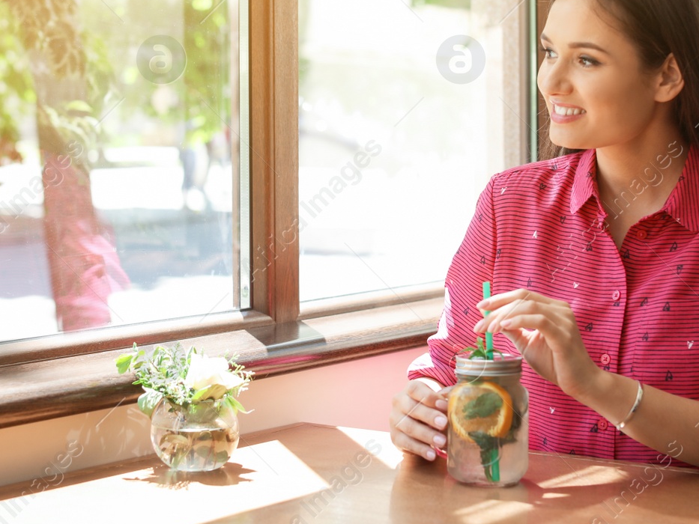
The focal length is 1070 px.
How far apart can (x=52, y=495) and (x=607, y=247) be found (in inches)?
37.9

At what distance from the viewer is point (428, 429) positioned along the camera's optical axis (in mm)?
1625

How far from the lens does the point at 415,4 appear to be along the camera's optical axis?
9.43ft

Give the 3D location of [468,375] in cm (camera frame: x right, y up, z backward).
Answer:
(16, -15, -142)

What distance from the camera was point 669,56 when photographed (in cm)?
181

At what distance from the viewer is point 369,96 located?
8.91ft

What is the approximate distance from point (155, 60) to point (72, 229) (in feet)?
1.28

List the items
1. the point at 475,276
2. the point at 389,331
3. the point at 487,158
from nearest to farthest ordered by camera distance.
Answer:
1. the point at 475,276
2. the point at 389,331
3. the point at 487,158

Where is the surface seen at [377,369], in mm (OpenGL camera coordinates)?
(64, -244, -2462)

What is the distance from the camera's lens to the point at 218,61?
2.23 meters

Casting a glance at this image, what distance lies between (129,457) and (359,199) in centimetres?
106

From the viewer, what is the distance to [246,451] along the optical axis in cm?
183

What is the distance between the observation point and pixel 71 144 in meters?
1.96

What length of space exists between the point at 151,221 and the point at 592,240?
2.82 ft

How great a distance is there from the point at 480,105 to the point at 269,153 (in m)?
1.03

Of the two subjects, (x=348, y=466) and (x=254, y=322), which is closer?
(x=348, y=466)

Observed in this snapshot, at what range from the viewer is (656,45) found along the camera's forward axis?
70.6 inches

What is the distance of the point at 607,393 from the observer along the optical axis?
152 cm

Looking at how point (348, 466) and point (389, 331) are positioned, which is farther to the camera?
point (389, 331)

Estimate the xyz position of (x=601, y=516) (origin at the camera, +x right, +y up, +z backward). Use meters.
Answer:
(0.31, -0.32, -1.37)

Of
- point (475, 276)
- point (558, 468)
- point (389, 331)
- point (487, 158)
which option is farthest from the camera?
point (487, 158)

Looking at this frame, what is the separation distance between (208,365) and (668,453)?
68cm

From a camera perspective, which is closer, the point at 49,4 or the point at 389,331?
the point at 49,4
